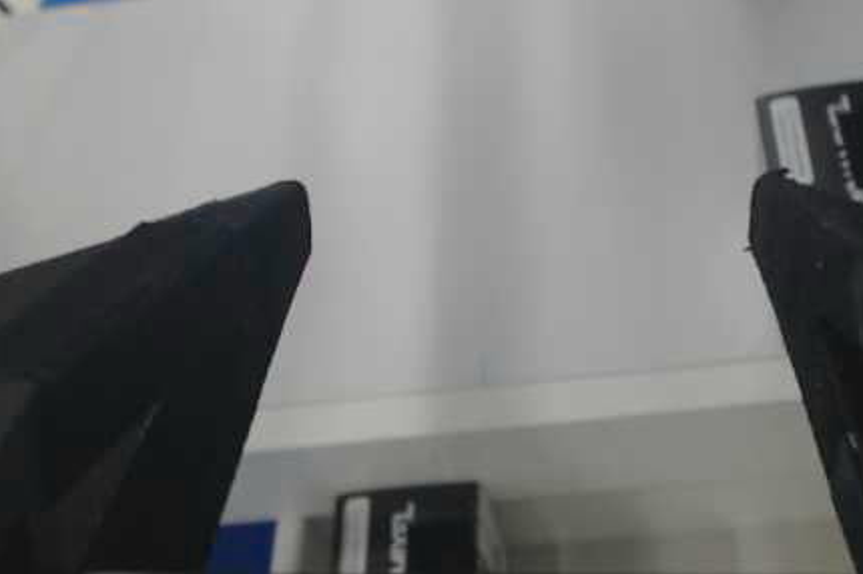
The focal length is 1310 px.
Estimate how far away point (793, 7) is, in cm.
48.9
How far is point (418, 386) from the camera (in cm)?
40.2
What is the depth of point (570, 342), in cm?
40.4
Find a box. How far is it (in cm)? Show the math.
Location: (406, 530)
Edges: (337, 534), (495, 529)
Span in pixels = √((495 - 337)² + (534 - 529)²) = 158 px
Physical span ≈ 4.9 cm
Depth = focal length × physical span / span in pixels = 1310 × 4.9 / 158 = 40.6 cm
